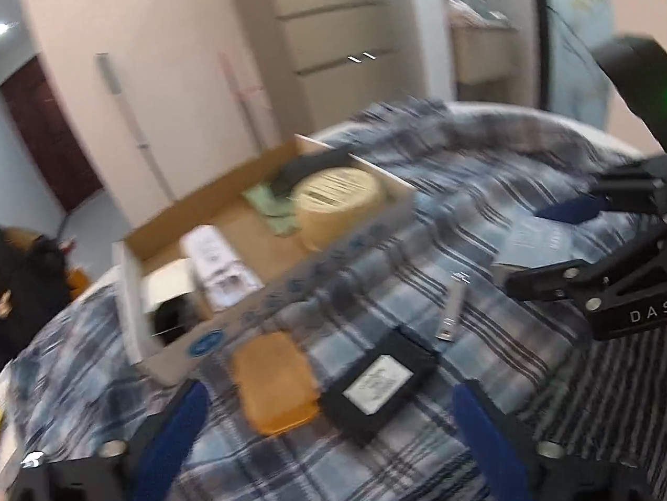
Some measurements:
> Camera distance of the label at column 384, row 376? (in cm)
It's 16.6 centimeters away.
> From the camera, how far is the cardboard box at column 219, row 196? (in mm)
Around 329 millimeters.
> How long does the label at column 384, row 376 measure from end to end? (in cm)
It comes to about 3.2 centimeters.
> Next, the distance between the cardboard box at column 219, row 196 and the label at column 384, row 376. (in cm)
26.8 centimeters or so.
